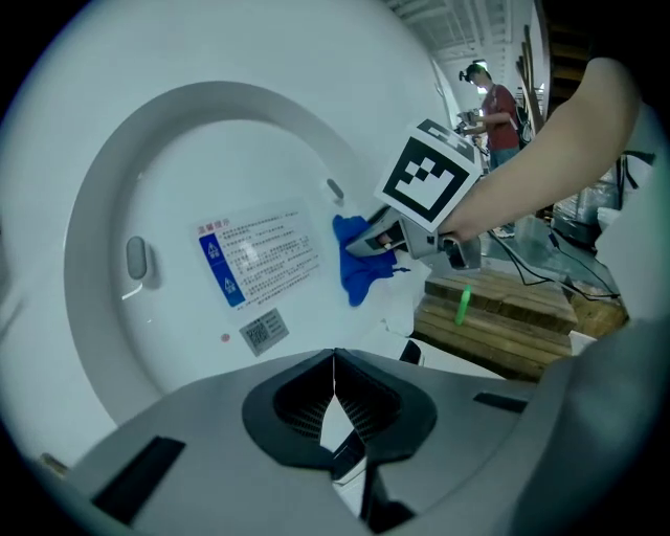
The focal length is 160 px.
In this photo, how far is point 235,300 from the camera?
153 millimetres

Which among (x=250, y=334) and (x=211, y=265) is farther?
(x=250, y=334)

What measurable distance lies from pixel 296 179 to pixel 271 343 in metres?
0.226

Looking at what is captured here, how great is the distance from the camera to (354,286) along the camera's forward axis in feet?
0.857

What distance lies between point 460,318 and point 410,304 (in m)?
0.672

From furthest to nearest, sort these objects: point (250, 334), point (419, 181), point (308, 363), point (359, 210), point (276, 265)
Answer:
point (359, 210) > point (276, 265) > point (250, 334) > point (419, 181) > point (308, 363)

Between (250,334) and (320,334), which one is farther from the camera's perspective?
(320,334)

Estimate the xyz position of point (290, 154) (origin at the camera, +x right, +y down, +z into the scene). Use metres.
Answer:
(-0.065, -0.173, 0.204)

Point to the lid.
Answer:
(157, 177)

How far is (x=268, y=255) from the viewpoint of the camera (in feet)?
0.597

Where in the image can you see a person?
(500, 106)

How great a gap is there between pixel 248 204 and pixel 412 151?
0.175 meters

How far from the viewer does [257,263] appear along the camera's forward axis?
172mm

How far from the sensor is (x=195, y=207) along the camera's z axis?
0.128 meters

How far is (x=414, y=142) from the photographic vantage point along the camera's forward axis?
0.291ft

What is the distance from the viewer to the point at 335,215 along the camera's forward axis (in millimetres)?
253

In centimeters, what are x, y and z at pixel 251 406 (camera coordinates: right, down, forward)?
(-2.9, 4.8, 4.2)

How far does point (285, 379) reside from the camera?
6.1 cm

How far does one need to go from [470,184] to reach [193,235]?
0.245 metres
